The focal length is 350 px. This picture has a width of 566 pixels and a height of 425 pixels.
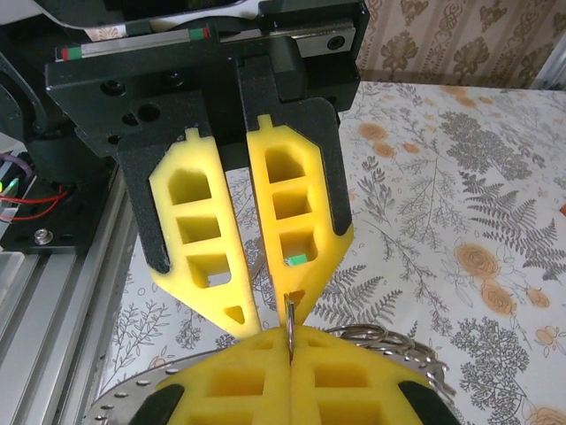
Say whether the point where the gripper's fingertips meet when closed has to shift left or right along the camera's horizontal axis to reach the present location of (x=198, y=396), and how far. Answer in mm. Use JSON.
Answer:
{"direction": "left", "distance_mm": 17}

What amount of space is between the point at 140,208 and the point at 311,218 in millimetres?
48

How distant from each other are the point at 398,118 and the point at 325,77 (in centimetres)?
40.9

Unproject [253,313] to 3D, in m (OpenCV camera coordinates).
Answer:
(-0.009, 0.029, 0.097)

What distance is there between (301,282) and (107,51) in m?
0.085

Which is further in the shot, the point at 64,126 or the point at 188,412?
the point at 64,126

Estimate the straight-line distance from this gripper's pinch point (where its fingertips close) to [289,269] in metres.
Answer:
0.020

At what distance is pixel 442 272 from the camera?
31.8 centimetres

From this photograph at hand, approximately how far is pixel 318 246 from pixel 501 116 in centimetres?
56.1

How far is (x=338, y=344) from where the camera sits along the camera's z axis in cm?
7.8

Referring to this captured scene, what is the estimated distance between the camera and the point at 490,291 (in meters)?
0.308

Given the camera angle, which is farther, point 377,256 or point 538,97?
point 538,97

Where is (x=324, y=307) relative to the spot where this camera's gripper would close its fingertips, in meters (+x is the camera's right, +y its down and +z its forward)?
(0.030, 0.043, 0.191)

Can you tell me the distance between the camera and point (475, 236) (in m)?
0.353

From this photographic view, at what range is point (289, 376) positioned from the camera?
0.218ft

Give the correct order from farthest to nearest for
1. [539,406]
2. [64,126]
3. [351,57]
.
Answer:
1. [64,126]
2. [539,406]
3. [351,57]

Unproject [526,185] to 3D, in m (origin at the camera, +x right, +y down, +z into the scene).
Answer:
(0.295, -0.033, 0.418)

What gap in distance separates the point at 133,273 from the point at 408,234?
0.259 metres

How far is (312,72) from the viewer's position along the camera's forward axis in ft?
0.415

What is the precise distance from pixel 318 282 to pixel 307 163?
3.5 centimetres

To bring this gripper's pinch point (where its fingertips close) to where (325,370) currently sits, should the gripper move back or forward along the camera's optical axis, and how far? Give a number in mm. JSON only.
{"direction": "back", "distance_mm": 23}

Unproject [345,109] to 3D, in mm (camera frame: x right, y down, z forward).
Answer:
(24, -42, 141)

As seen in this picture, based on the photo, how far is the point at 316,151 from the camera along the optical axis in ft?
0.330

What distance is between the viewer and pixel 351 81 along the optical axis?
12.7 cm

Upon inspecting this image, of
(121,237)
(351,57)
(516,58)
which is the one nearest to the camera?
(351,57)

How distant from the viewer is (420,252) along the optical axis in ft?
1.088

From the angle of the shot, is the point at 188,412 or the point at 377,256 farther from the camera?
the point at 377,256
